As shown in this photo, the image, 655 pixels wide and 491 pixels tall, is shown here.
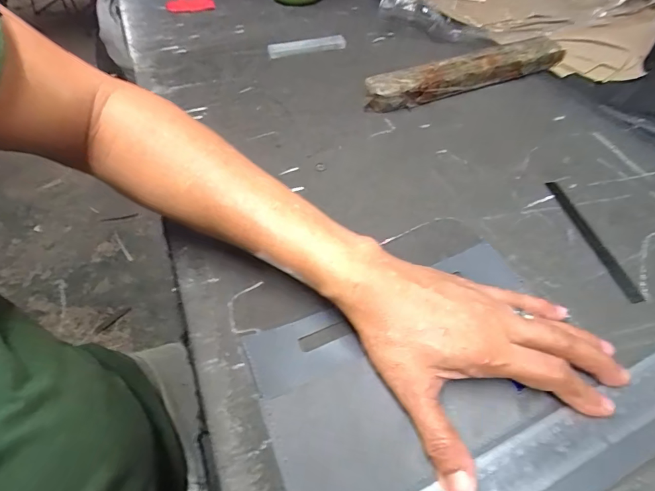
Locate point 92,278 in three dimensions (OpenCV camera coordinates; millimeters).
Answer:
(-823, 114, 1410)

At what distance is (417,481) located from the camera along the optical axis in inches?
9.09

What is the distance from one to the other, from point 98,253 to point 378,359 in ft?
5.051

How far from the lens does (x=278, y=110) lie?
0.493m

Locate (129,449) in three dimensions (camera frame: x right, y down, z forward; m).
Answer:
(-0.144, 0.148, 0.292)

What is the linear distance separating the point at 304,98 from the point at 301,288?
283 mm

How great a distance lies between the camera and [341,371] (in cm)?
27.3

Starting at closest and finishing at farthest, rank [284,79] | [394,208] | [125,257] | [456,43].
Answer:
[394,208] → [284,79] → [456,43] → [125,257]

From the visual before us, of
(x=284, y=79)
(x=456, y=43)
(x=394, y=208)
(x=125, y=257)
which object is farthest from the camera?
(x=125, y=257)

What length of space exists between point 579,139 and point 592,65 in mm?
219

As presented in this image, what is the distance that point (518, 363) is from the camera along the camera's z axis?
0.242m

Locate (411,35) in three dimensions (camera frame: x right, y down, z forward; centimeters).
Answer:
(13.1, -32.7, 62.4)

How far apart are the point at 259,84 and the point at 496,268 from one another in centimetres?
37.9

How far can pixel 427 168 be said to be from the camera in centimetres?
41.7

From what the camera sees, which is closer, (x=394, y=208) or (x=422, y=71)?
(x=394, y=208)

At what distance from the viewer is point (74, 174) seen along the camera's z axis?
1817mm

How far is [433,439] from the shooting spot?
0.228 m

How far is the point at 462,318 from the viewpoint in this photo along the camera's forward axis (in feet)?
0.829

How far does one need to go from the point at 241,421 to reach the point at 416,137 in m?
0.347

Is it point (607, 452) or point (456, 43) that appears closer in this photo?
point (607, 452)

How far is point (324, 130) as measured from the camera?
0.460m

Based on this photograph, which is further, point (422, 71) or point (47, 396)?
point (422, 71)

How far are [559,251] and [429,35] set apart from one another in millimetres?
408
